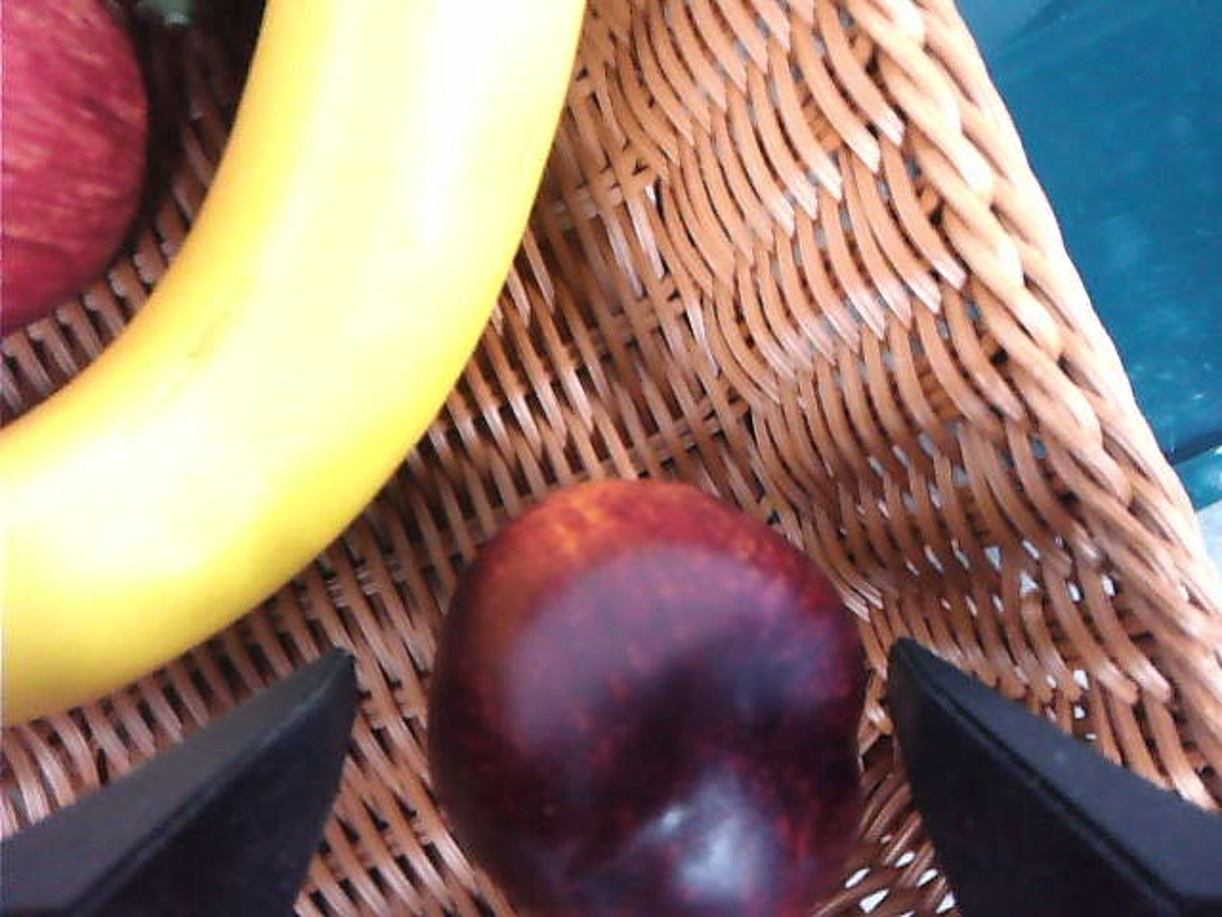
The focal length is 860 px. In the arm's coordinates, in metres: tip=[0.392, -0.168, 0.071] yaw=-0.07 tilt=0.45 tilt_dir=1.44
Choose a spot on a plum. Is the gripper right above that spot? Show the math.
Plum: at (652, 698)
Going straight down, the gripper lands at: (632, 668)
Gap right in the image ≈ 0.002 m
Gap up in the image ≈ 0.000 m
Image right, in the arm's axes = (cos(yaw), sin(yaw)) = (cos(-0.07), sin(-0.07)) = (0.998, -0.070)
Image up, in the arm's axes = (-sin(yaw), cos(yaw)) = (0.070, 0.998)
Move = gap right · image right + gap up · image up = 0.002 · (0.998, -0.070) + 0.000 · (0.070, 0.998) = (0.002, 0.000) m
Goal = tip + move = (0.392, -0.168) + (0.002, 0.000) = (0.394, -0.168) m
Distance to move = √(0.002² + 0.000²) = 0.002 m
Lined up (within 0.02 m)? 0.002 < 0.02, so yes
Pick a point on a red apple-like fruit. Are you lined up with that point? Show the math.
Red apple-like fruit: at (60, 155)
Going straight down, the gripper lands at: (632, 668)
Gap right in the image ≈ -0.073 m
Gap up in the image ≈ 0.067 m
Image right, in the arm's axes = (cos(yaw), sin(yaw)) = (cos(-0.07), sin(-0.07)) = (0.998, -0.070)
Image up, in the arm's axes = (-sin(yaw), cos(yaw)) = (0.070, 0.998)
Move = gap right · image right + gap up · image up = -0.073 · (0.998, -0.070) + 0.067 · (0.070, 0.998) = (-0.068, 0.072) m
Goal = tip + move = (0.392, -0.168) + (-0.068, 0.072) = (0.324, -0.096) m
Distance to move = √((-0.068)² + 0.072²) = 0.099 m
Lined up (within 0.02 m)? 0.099 ≥ 0.02, so no
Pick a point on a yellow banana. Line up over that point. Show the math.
Yellow banana: at (285, 323)
Going straight down, the gripper lands at: (632, 668)
Gap right in the image ≈ -0.044 m
Gap up in the image ≈ 0.046 m
Image right, in the arm's axes = (cos(yaw), sin(yaw)) = (cos(-0.07), sin(-0.07)) = (0.998, -0.070)
Image up, in the arm's axes = (-sin(yaw), cos(yaw)) = (0.070, 0.998)
Move = gap right · image right + gap up · image up = -0.044 · (0.998, -0.070) + 0.046 · (0.070, 0.998) = (-0.041, 0.049) m
Goal = tip + move = (0.392, -0.168) + (-0.041, 0.049) = (0.351, -0.119) m
Distance to move = √((-0.041)² + 0.049²) = 0.064 m
Lined up before moving (within 0.02 m)? 0.064 ≥ 0.02, so no
